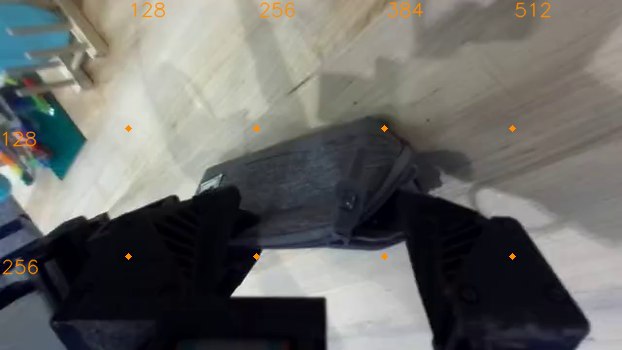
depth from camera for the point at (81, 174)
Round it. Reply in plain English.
Estimated at 56 cm.
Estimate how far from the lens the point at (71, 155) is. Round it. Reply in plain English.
Roughly 54 cm from the viewpoint.
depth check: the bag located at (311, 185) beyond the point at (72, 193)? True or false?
false
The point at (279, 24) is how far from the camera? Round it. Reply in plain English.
Roughly 27 cm from the viewpoint.
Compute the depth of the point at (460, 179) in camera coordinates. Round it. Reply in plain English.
Estimated at 25 cm.
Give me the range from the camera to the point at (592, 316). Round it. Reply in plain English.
25 cm or so.
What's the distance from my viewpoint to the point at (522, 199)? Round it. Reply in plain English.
It's roughly 24 cm from the lens.
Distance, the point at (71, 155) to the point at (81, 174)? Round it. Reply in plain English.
About 4 cm apart.
